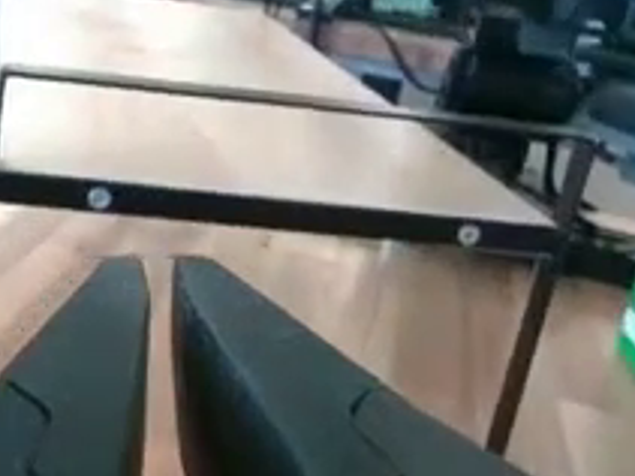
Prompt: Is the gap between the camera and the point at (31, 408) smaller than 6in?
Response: yes

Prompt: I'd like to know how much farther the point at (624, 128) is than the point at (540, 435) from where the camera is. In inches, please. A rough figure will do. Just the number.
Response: 101

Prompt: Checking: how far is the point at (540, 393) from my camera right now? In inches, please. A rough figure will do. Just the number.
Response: 23

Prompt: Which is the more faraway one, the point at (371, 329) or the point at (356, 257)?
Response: point at (356, 257)

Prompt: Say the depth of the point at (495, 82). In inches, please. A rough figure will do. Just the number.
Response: 28

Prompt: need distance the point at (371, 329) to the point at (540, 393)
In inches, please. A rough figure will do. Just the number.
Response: 4

